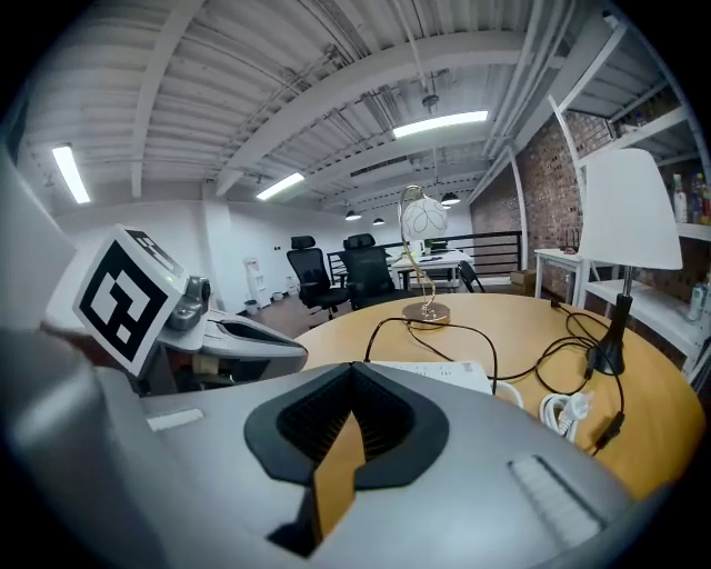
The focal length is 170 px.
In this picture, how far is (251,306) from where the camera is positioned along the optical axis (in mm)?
3255

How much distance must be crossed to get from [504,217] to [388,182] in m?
3.258

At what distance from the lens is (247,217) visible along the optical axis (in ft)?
11.590

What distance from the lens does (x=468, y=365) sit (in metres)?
0.240

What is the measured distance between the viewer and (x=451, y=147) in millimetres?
2730

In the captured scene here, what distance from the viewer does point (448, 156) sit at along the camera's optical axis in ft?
10.112

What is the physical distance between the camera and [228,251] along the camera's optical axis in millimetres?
3010

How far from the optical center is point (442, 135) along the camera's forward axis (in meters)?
2.242

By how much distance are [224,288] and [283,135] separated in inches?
116.33

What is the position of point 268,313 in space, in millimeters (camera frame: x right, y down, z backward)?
(-1788, 697, -3235)

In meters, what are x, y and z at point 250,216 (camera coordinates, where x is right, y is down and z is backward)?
(-2.554, -1.583, -3.607)

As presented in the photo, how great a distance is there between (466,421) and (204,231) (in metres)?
4.124

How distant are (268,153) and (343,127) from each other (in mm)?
1426

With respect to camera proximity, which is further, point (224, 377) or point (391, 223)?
point (391, 223)

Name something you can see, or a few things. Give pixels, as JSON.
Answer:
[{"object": "strip", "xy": [439, 376]}]

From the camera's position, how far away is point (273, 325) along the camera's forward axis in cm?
262.6

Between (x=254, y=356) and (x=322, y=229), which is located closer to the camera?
(x=254, y=356)

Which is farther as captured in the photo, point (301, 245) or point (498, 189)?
point (498, 189)
